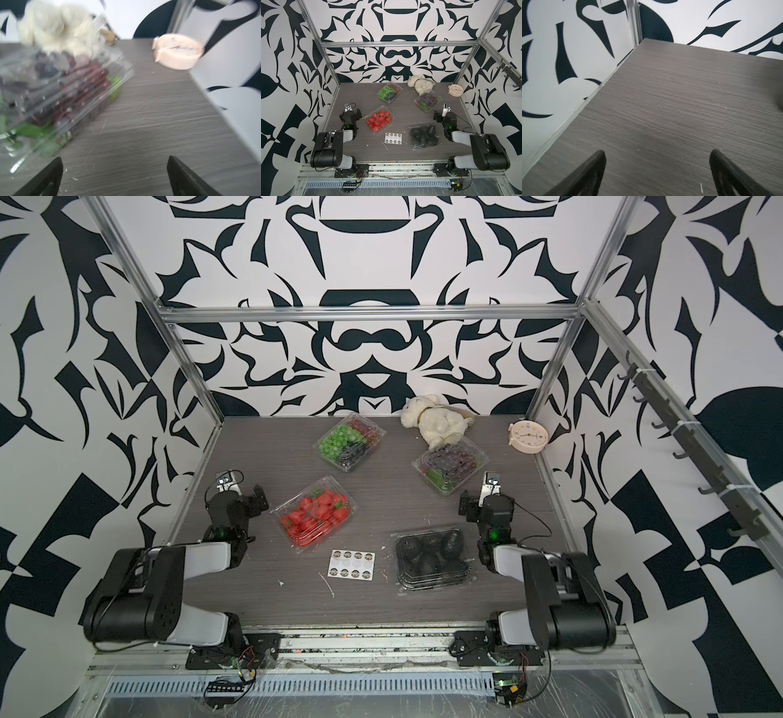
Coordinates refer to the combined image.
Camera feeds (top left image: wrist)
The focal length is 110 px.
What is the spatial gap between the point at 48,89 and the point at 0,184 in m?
0.134

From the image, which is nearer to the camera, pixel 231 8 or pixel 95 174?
pixel 95 174

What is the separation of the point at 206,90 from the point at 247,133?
0.102 m

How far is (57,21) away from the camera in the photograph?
0.625ft

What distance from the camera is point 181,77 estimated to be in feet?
1.001

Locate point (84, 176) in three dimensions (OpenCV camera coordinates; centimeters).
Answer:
(-6.4, 10.0, 14.3)

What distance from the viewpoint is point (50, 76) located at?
0.443 feet

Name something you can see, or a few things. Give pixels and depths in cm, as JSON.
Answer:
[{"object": "pale round clock", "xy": [178, 54], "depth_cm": 30.8}, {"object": "cream plush toy", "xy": [56, 29], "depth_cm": 19.2}]

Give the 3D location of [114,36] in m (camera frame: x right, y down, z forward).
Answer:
(-0.054, -0.190, 0.360)

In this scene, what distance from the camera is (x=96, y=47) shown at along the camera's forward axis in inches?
7.37

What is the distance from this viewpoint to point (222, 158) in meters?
0.190

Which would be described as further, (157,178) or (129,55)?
(129,55)

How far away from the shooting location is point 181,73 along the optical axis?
0.318 metres

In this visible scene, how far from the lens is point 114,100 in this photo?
0.226 metres

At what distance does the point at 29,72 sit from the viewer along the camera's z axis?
13.4cm

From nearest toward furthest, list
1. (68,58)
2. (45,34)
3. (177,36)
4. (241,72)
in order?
(68,58) < (45,34) < (241,72) < (177,36)

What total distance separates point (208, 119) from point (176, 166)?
184mm
